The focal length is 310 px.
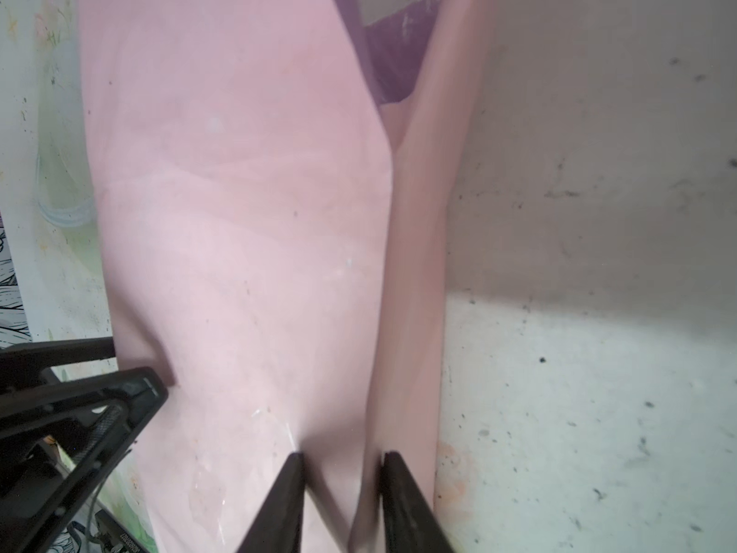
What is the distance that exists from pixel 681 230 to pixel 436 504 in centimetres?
15.0

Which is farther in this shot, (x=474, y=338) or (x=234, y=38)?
(x=474, y=338)

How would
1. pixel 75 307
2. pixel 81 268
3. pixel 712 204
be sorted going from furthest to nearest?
pixel 75 307, pixel 81 268, pixel 712 204

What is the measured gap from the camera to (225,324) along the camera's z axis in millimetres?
90

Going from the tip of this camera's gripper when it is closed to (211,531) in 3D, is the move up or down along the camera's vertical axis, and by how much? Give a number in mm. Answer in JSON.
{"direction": "down", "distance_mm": 43}

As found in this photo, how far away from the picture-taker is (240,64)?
0.064m

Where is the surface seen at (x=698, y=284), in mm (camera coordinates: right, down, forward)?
(103, 2, 107)

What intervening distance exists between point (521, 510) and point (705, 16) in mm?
174

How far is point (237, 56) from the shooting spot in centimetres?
6.4

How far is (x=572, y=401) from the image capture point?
127mm

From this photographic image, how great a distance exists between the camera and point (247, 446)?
0.097m

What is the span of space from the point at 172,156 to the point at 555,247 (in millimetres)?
131

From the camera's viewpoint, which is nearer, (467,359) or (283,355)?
(283,355)

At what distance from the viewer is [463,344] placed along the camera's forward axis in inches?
5.58

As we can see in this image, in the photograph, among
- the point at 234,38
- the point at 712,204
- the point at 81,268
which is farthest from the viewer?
the point at 81,268

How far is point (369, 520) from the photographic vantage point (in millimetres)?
80

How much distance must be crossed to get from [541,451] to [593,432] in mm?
21

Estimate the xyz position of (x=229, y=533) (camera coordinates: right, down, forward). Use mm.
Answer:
(-55, 94, 112)

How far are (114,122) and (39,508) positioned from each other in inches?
5.10

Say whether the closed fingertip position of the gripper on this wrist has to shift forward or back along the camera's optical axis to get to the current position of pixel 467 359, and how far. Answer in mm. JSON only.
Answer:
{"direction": "forward", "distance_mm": 51}

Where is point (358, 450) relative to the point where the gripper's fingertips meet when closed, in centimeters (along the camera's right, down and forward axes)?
(0.6, -1.5, -1.6)

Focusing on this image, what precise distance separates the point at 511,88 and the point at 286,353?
11.8cm

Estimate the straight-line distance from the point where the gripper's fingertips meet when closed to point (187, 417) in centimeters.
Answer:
6.5

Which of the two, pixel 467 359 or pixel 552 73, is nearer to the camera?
pixel 552 73

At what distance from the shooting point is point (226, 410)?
9.8 cm

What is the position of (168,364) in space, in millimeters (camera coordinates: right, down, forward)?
(-77, 31, 111)

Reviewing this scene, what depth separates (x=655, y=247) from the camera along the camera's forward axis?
110mm
